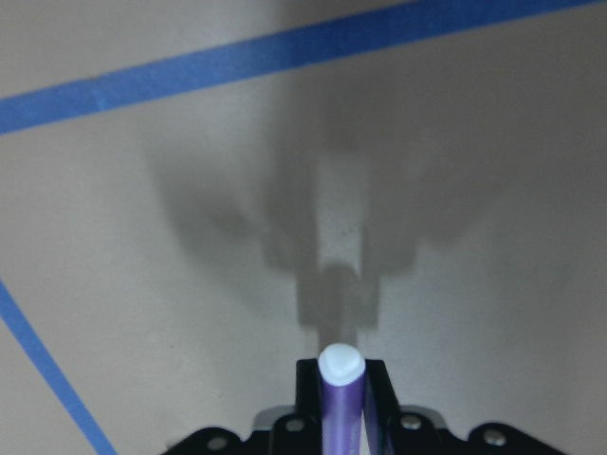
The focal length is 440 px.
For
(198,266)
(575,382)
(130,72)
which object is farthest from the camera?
(575,382)

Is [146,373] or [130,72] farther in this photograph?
[146,373]

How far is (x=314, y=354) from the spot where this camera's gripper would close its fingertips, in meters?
0.022

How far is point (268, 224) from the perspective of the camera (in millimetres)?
150

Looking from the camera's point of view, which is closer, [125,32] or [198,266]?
[125,32]

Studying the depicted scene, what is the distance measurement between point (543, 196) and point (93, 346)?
0.585 feet

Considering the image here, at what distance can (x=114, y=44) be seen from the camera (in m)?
0.123

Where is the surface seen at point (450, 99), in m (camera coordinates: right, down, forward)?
(0.042, -0.038, 0.128)

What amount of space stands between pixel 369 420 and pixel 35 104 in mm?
132

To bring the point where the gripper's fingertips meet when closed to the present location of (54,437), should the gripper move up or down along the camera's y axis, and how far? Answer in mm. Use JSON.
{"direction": "down", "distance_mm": 43}

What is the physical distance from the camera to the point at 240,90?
0.128 meters

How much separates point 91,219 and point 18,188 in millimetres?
25

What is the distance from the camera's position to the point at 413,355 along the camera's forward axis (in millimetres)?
178

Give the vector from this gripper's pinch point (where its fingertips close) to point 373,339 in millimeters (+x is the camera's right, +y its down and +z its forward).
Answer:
(14, -14, 14)

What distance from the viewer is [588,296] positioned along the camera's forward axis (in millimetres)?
161

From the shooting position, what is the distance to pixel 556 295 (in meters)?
0.161

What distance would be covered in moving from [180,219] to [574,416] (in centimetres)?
18.8

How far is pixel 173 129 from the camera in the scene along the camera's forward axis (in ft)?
0.441

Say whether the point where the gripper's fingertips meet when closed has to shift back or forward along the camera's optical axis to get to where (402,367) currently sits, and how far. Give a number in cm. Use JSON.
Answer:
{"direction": "forward", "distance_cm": 2.1}

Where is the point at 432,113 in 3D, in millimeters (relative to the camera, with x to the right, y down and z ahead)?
(38, -34, 130)

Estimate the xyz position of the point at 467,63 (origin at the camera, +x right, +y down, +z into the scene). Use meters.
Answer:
(0.045, -0.046, 0.123)

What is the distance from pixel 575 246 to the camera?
0.496 ft

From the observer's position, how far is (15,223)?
5.99 inches

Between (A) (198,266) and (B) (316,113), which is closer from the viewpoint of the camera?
(B) (316,113)

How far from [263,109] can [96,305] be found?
0.333 feet

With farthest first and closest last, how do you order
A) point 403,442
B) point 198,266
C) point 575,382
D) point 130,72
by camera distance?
point 575,382 → point 198,266 → point 130,72 → point 403,442

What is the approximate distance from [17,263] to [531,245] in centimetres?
18.4
